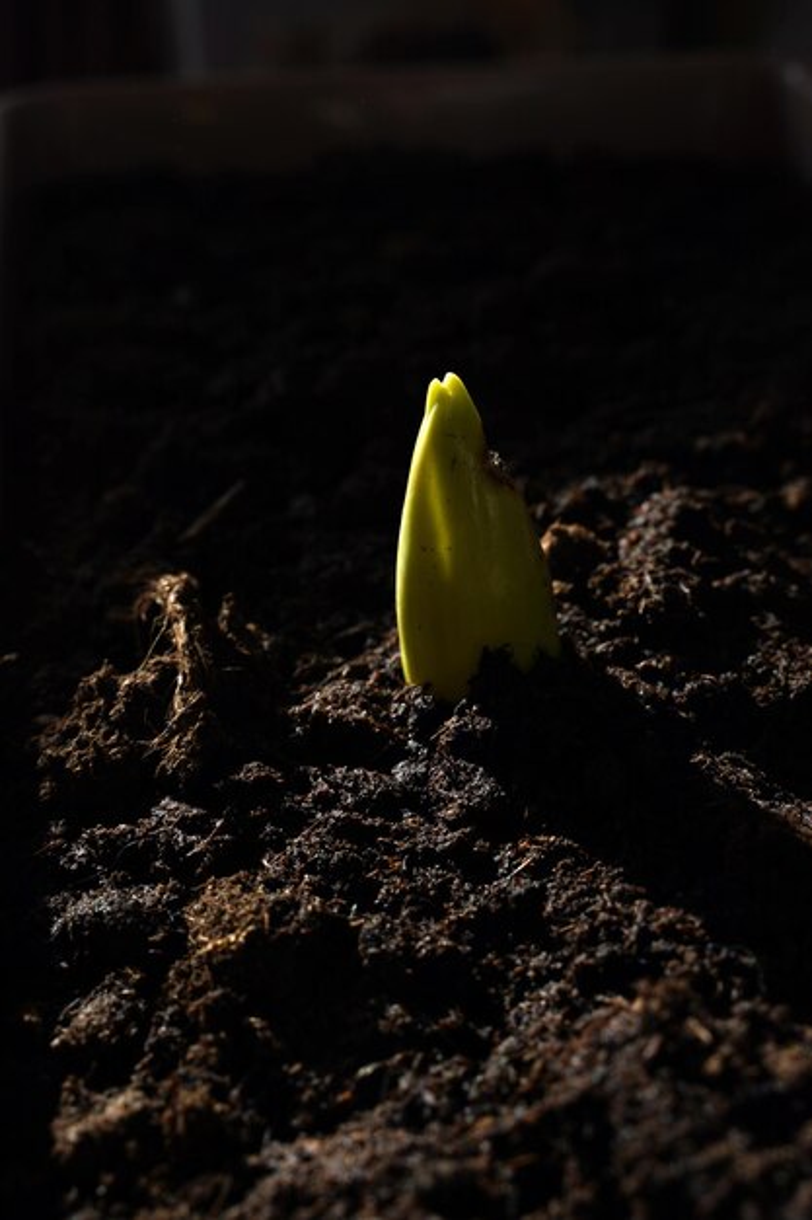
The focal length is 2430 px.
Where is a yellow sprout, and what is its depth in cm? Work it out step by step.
Location: (464, 556)
Endpoints: (448, 373), (464, 692)
Size in the image = sqrt((464 - 448)^2 + (692 - 373)^2) = 319 px
Physical size: about 3.8 cm
Distance from the camera = focal length * physical size / size in the image = 2430 * 3.8 / 319 = 28.9 cm
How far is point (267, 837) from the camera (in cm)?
27.9
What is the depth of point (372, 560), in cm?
33.9
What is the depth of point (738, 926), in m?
0.26
